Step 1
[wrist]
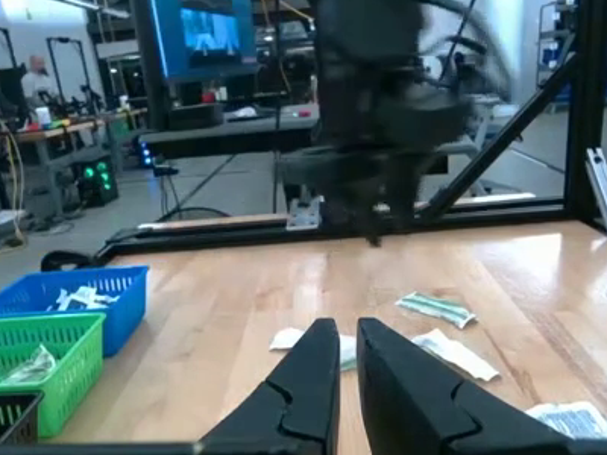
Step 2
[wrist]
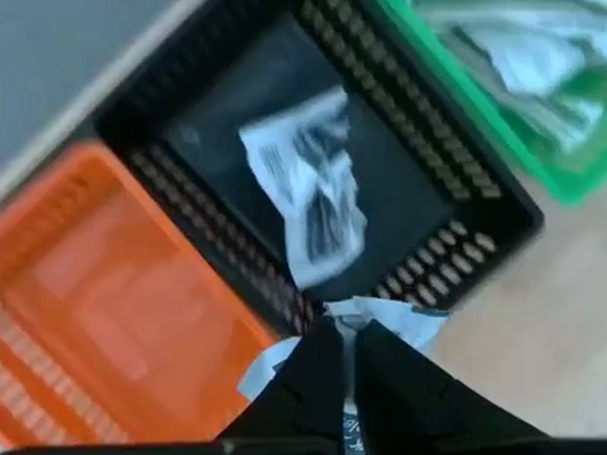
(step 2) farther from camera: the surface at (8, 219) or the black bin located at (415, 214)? The black bin located at (415, 214) is more distant.
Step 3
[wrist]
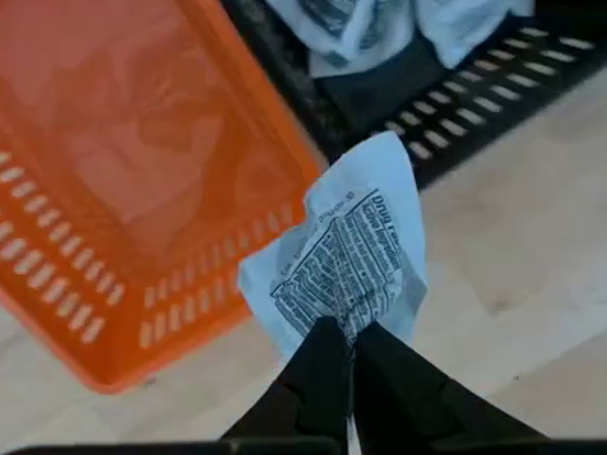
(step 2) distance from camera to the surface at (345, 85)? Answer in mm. Looks like 236 mm.
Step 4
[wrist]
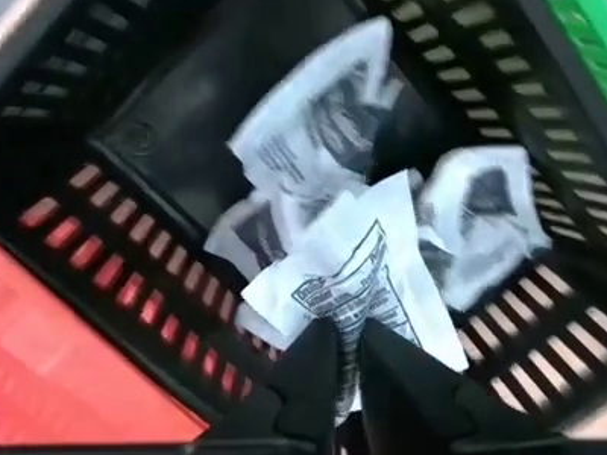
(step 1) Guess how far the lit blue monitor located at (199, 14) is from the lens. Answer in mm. About 1261 mm from the camera.
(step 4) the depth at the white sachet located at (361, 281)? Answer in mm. 102 mm from the camera.
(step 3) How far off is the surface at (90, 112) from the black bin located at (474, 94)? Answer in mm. Somewhere around 145 mm.
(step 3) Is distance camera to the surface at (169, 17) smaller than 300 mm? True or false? true
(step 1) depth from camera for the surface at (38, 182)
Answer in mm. 4220 mm.
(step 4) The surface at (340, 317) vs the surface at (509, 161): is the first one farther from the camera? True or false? false
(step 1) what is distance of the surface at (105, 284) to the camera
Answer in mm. About 546 mm.
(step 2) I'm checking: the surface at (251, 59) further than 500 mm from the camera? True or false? false
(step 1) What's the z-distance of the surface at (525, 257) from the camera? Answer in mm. 623 mm from the camera.
